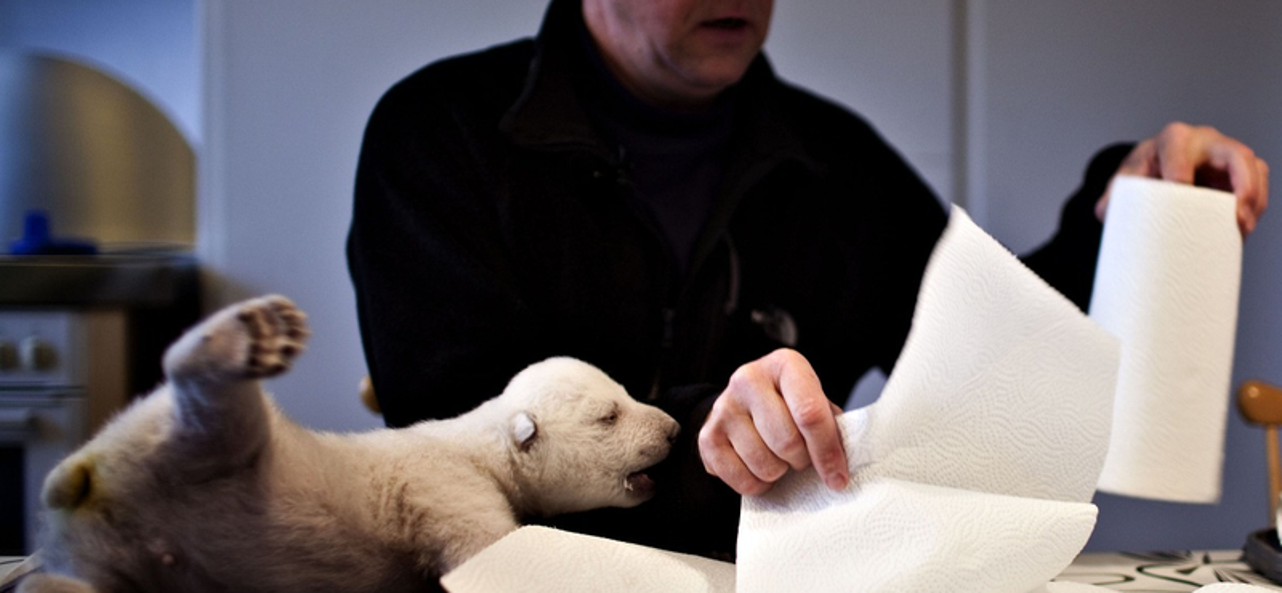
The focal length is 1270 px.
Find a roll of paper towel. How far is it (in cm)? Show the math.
Position in the image: (1170, 334)
Edges: (1167, 497), (1170, 183)
Size in pixels = √((1170 - 1167)² + (497 - 183)²) = 314 px
True size ≈ 22.5 cm
Distance = focal length × true size / size in pixels = 1270 × 22.5 / 314 = 91.0 cm
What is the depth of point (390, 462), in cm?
68.8
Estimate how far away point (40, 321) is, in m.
0.946
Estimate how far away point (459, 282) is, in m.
0.869
